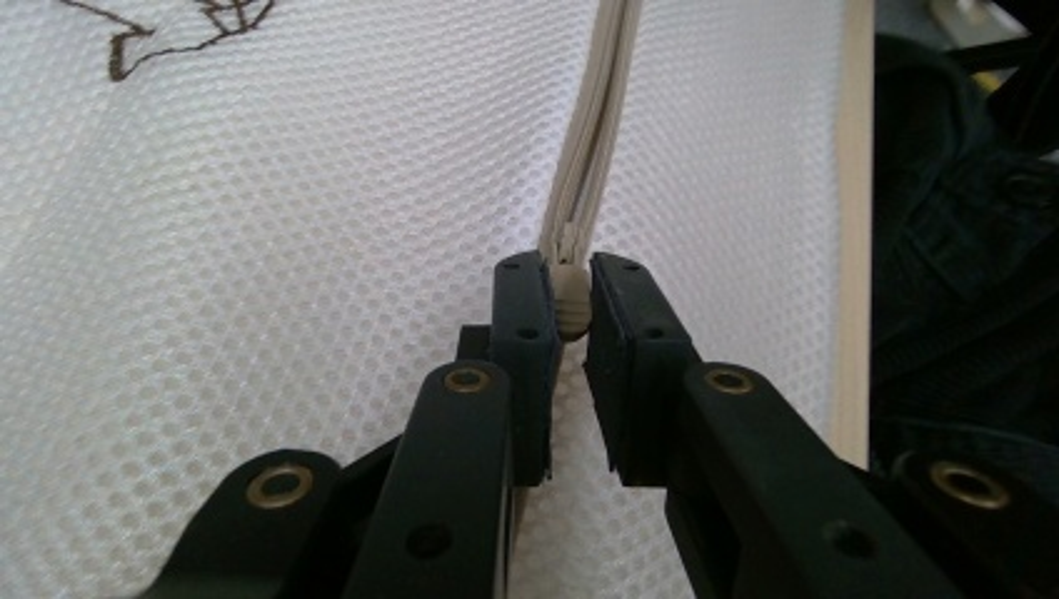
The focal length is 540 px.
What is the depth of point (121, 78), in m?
0.132
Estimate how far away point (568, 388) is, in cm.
12.4
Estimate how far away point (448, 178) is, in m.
0.144
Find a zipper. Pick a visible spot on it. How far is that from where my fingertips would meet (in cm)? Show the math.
Where the fingertips would meet: at (578, 309), depth ~ 11.2 cm
Zipper: at (575, 198), depth ~ 13.5 cm
Ahead = object depth - fingertip depth = 13.5 - 11.2 = 2.3 cm
Right of the fingertips ~ 0.2 cm
Down from the fingertips ~ -2.7 cm
Total distance = sqrt(ahead**2 + right**2 + down**2) = sqrt(2.3**2 + 0.2**2 + (-2.7)**2) = 3.6 cm
